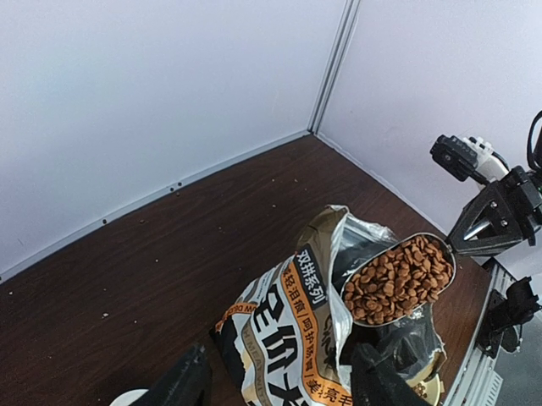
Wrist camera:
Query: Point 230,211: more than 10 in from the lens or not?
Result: yep
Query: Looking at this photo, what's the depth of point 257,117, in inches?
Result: 28.2
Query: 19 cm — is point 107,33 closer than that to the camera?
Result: nope
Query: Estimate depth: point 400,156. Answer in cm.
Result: 77.5
